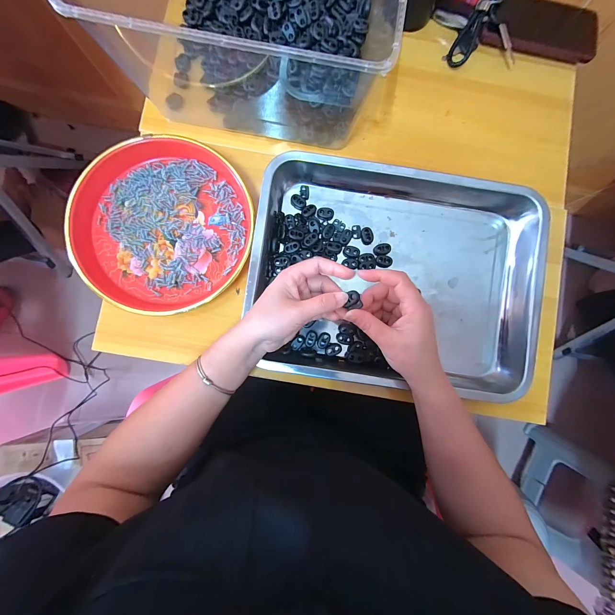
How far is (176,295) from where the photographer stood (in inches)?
13.96

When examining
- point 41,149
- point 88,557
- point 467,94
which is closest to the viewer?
point 88,557

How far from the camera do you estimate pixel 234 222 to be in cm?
36.3

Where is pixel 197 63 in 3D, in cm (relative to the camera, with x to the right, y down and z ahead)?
(-16.0, -35.5, 39.9)

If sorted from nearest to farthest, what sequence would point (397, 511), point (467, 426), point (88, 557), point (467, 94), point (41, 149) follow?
point (88, 557) < point (467, 426) < point (397, 511) < point (467, 94) < point (41, 149)

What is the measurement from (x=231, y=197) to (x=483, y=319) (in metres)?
0.377

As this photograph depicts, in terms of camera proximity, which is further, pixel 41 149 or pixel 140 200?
pixel 41 149

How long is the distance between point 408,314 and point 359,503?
10.70 inches

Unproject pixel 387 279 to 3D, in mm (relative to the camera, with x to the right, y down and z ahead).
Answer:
(80, -28, 274)

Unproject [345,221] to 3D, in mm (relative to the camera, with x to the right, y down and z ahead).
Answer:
(52, -117, 371)

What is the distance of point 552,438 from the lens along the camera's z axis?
869 millimetres

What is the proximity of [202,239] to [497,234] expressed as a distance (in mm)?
402

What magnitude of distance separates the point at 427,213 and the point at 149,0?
66.7cm

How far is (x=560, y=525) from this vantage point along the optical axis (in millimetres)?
1003

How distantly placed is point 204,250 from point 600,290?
124.2 cm

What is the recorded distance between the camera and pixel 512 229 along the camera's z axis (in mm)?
370

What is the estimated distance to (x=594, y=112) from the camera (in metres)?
0.631

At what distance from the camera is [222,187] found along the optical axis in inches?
14.49

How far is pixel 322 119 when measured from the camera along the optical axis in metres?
0.371

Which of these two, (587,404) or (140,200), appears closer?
(140,200)

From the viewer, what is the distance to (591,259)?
2.857 ft

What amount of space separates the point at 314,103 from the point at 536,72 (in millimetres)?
353

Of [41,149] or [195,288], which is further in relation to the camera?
[41,149]
